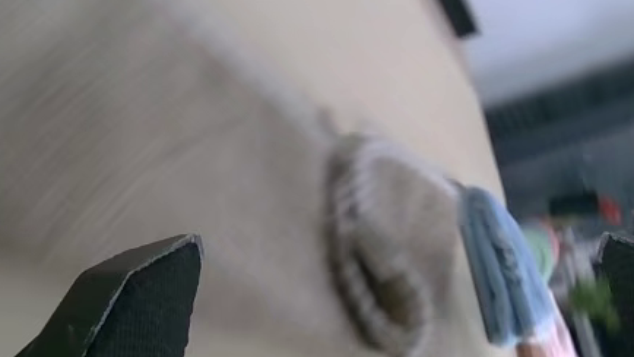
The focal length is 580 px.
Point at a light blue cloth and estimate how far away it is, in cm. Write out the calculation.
Position in the image: (516, 303)
Opposite edges: (489, 194), (525, 340)
Span in the image = √((525 - 489)² + (340 - 194)²) = 150 px
Actual span ≈ 15.0 cm
Depth = focal length · actual span / span in the image = 580 · 15.0 / 150 = 58.0 cm
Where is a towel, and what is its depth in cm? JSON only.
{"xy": [389, 205], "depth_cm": 30.5}
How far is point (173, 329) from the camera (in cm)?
8.8
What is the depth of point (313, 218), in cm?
24.3
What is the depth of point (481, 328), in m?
0.55
